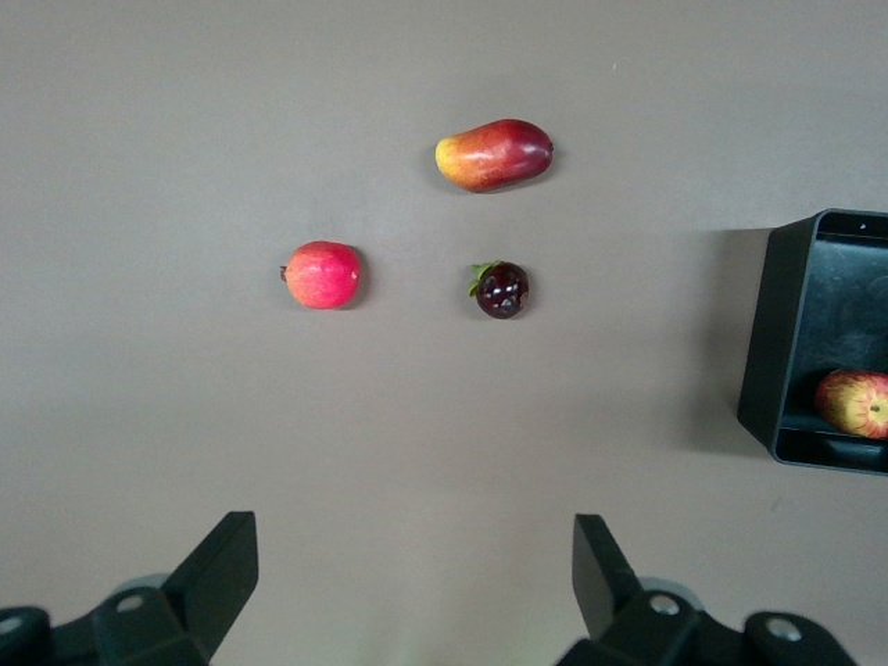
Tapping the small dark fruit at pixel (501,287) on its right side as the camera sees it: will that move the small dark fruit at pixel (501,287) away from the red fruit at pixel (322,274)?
no
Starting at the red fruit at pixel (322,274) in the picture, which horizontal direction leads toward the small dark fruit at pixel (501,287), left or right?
right
